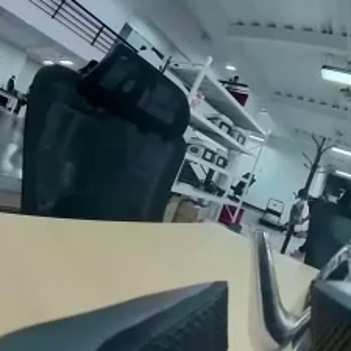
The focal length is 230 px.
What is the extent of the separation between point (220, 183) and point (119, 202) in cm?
286.7

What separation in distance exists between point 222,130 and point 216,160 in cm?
33.7

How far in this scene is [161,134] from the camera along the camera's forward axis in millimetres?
634

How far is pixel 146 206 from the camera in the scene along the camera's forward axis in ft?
2.176

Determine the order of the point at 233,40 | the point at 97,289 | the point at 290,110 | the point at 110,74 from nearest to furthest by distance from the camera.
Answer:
the point at 97,289 → the point at 110,74 → the point at 233,40 → the point at 290,110

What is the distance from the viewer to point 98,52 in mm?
6264

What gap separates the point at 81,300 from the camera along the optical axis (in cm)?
25.6

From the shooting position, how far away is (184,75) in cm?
218.2

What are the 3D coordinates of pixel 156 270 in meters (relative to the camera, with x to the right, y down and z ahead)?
(-0.036, 0.153, 0.390)

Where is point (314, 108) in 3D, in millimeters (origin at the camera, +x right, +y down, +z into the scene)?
(2038, -1066, 3084)

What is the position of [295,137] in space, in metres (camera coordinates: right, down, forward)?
(2.016, -0.669, 3.673)

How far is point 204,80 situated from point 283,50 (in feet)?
3.789

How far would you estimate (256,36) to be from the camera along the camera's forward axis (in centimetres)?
215.6

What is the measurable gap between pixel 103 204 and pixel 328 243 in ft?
2.074

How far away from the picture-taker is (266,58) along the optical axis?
270.8cm

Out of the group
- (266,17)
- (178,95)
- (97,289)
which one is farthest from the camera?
(266,17)

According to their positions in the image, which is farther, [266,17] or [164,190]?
[266,17]

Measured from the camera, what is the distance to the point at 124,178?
1.953 feet

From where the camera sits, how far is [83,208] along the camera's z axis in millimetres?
541

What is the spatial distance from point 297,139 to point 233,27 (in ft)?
7.320

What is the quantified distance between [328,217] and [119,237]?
0.582 metres

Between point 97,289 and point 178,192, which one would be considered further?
point 178,192

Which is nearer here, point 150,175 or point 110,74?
point 110,74
